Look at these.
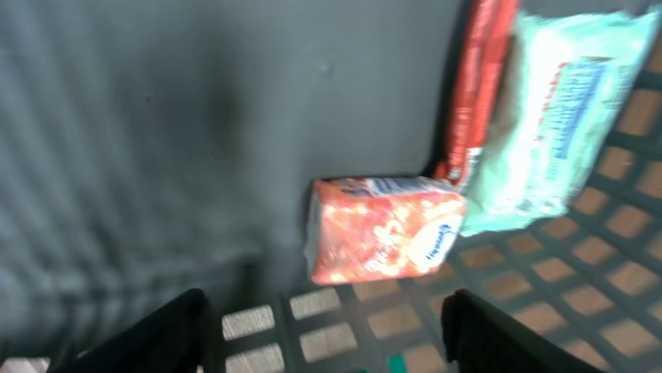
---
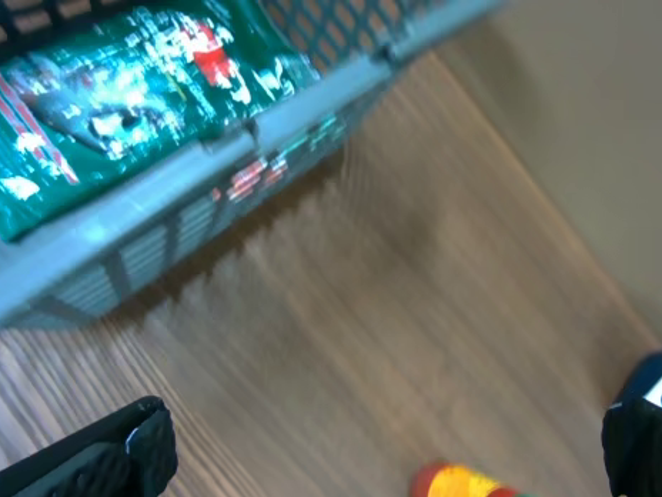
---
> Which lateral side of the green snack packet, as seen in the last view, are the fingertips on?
right
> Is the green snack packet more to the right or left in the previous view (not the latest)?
right
